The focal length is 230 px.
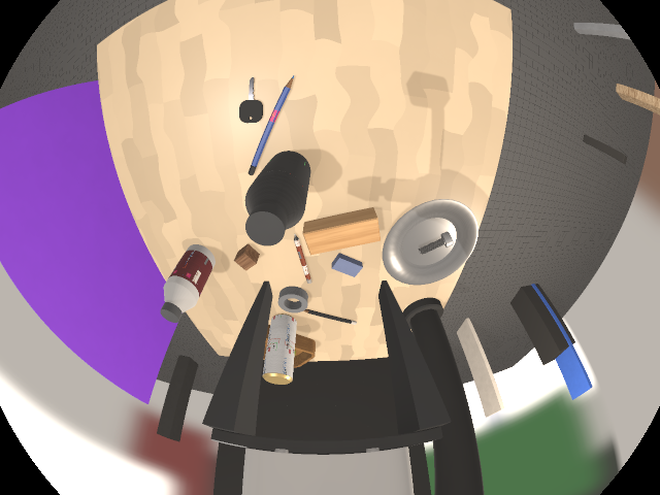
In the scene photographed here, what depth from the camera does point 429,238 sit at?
1.073 feet

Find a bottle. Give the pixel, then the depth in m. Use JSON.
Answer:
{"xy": [277, 198], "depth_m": 0.169}

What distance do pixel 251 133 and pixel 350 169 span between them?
5.03 inches

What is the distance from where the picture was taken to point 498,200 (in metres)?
1.22

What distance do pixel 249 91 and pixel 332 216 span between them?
191 millimetres

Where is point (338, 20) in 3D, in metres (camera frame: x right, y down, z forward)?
(0.009, -0.241, 0.155)

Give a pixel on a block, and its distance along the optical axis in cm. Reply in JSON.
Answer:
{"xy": [341, 231], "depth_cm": 28.4}

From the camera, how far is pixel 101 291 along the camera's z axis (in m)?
0.34

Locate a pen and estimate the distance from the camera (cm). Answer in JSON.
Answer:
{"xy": [302, 259], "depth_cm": 34.0}

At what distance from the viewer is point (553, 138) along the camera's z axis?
0.90 metres

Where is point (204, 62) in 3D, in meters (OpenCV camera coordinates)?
(-0.144, -0.213, 0.172)

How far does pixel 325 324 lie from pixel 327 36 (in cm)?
48.3

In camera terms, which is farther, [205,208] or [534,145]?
[534,145]

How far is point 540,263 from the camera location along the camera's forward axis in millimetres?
1615

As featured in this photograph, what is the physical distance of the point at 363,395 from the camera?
60.3 centimetres

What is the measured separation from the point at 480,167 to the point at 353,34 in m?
0.24

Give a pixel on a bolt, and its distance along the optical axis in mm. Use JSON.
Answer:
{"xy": [440, 241], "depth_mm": 313}

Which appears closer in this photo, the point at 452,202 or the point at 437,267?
the point at 452,202

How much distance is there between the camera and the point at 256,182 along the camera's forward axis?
17.8 centimetres

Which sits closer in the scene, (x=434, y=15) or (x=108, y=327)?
(x=434, y=15)

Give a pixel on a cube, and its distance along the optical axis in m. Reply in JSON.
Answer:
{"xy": [246, 257], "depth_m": 0.313}

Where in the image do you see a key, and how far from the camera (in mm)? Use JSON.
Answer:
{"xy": [251, 107], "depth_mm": 212}

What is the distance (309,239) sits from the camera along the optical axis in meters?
0.29
